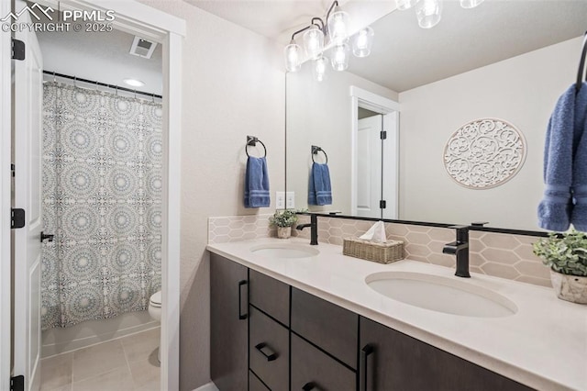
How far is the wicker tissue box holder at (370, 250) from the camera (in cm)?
122.9
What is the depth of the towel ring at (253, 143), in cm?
179.4
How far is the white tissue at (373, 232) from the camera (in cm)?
128.8
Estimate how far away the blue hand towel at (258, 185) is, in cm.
173.3
